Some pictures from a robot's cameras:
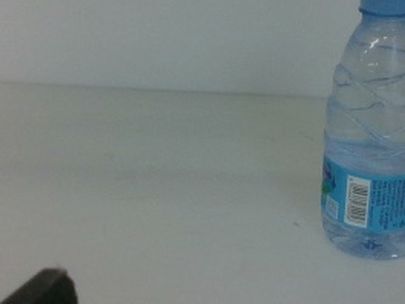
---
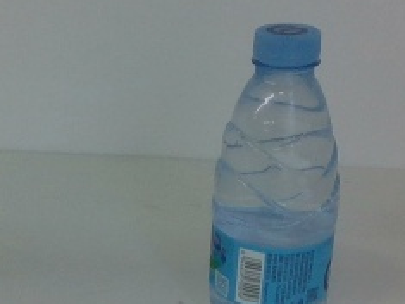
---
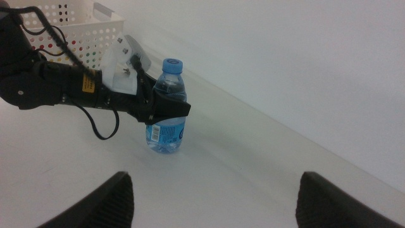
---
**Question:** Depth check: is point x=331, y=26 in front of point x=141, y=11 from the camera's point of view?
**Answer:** yes

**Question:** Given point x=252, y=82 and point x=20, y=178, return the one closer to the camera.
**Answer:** point x=20, y=178

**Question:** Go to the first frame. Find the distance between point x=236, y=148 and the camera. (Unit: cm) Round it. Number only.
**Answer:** 56

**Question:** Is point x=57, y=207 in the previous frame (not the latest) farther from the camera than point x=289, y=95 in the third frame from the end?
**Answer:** no

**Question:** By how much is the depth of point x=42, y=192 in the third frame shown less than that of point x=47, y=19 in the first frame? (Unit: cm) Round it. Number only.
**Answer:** 26

